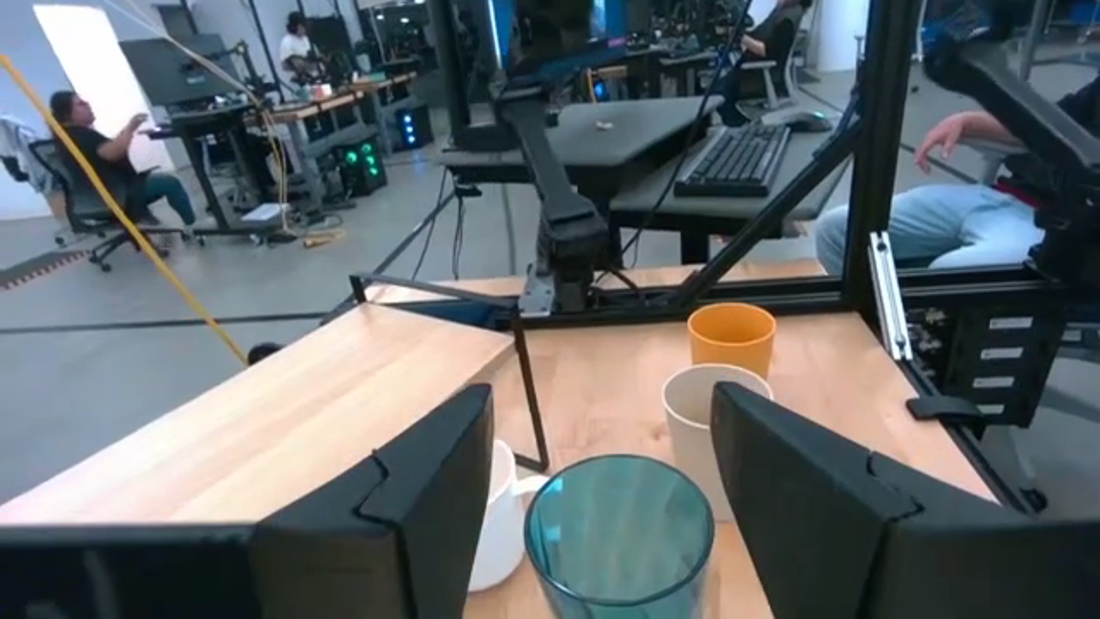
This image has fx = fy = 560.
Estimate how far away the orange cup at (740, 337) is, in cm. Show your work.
True size ≈ 7.9 cm
Edges: (688, 327), (773, 344)
Size in pixels = sqrt((773 - 688)^2 + (344 - 327)^2) = 87 px
Distance from the camera = focal length * true size / size in pixels = 560 * 7.9 / 87 = 50.9 cm
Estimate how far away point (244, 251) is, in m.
4.059
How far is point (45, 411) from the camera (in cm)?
240.6
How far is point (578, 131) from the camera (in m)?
1.333
